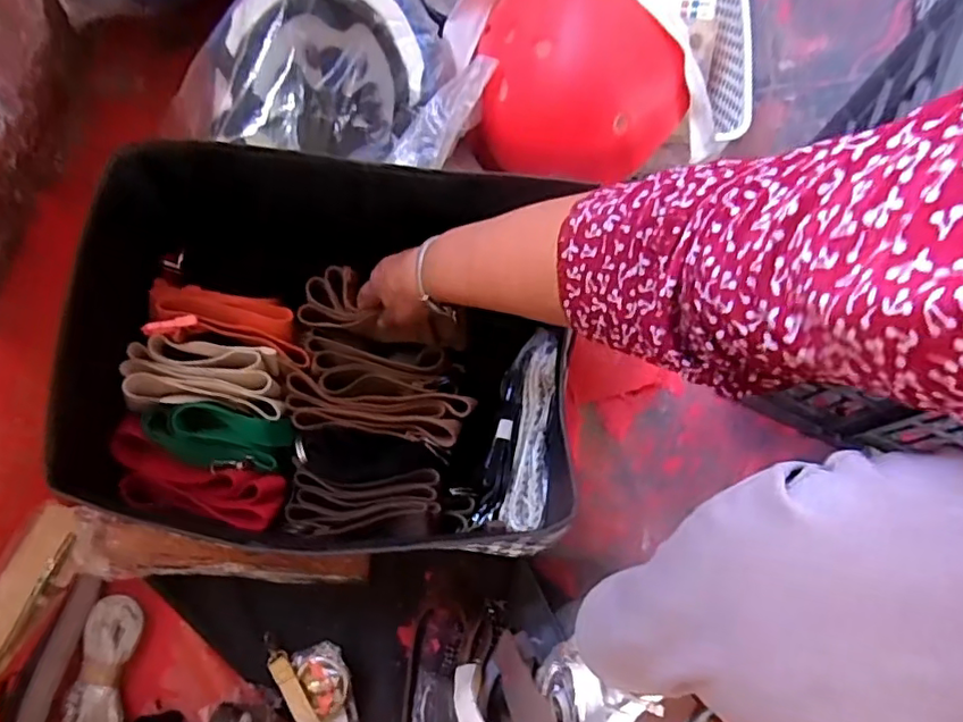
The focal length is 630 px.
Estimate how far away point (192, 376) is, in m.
0.570
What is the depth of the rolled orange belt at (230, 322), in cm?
60.1
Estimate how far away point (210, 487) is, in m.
0.554
